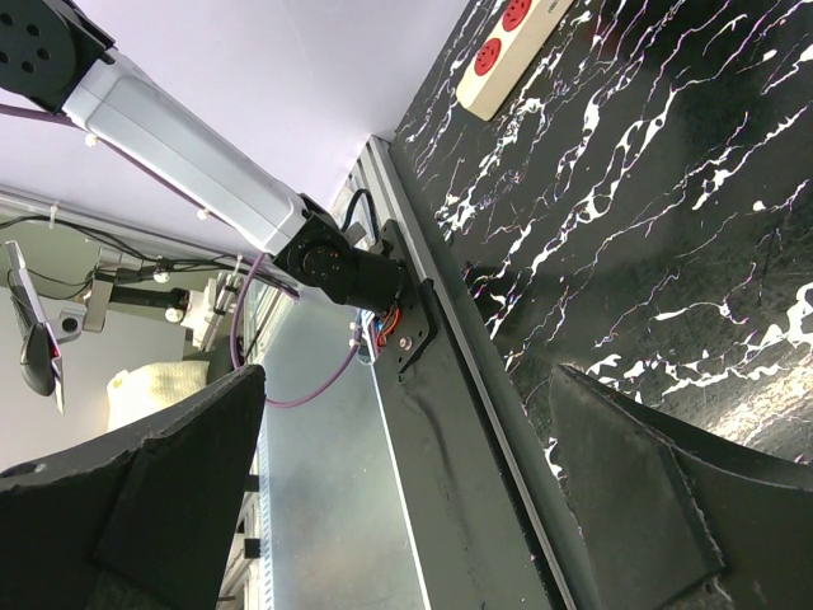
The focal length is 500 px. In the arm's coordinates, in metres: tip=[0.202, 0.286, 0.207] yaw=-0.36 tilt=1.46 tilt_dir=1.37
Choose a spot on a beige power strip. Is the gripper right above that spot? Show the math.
Beige power strip: at (529, 22)
Where the gripper would land: (728, 456)
Offset right in the image ≈ -0.034 m
Offset up in the image ≈ 0.377 m
Image right, in the arm's axes = (cos(yaw), sin(yaw)) = (cos(-0.36), sin(-0.36)) = (0.936, -0.352)
Image up, in the arm's axes = (-sin(yaw), cos(yaw)) = (0.352, 0.936)
Move = offset right · image right + offset up · image up = -0.034 · (0.936, -0.352) + 0.377 · (0.352, 0.936) = (0.101, 0.365) m
New position = tip + move = (0.202, 0.286) + (0.101, 0.365) = (0.303, 0.651) m
Length of the move = √(0.101² + 0.365²) = 0.379 m
Lined up (within 0.02 m)? 0.379 ≥ 0.02, so no
